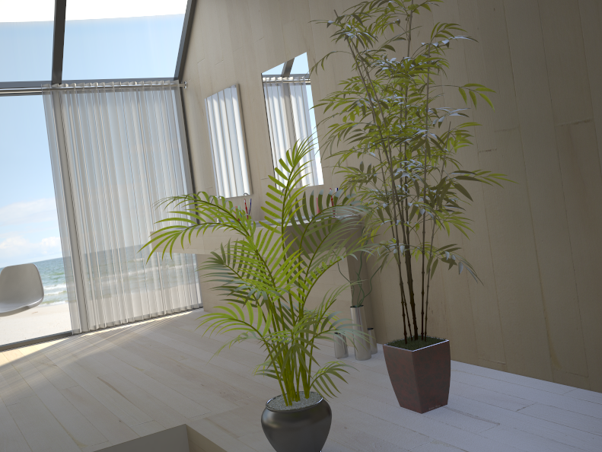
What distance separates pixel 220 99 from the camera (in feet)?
17.9

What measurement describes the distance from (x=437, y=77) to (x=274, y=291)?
163 cm

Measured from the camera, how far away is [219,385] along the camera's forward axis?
11.8ft

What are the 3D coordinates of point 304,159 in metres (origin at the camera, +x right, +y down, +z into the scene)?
(0.03, -0.45, 4.50)

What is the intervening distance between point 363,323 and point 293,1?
2130 mm

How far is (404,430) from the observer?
2638mm

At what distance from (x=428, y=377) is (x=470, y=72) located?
1392mm

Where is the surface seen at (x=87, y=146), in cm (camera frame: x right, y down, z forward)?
(-181, -67, 568)

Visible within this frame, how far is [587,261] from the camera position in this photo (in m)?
2.71

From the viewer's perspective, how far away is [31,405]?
3.71m

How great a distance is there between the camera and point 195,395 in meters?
3.48

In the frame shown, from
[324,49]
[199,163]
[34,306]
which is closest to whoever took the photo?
[324,49]

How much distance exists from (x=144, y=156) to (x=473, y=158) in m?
3.52

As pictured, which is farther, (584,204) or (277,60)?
(277,60)

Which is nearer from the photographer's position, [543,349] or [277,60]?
[543,349]

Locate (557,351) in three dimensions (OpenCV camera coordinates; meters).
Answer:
(1.10, 0.53, 2.92)

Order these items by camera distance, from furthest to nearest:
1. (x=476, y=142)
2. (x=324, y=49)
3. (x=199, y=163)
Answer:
(x=199, y=163) → (x=324, y=49) → (x=476, y=142)

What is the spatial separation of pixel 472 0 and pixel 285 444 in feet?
6.79

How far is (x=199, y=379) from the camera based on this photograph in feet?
12.4

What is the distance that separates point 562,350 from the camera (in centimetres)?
290

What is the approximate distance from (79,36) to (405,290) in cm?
1373

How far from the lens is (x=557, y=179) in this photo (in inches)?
109
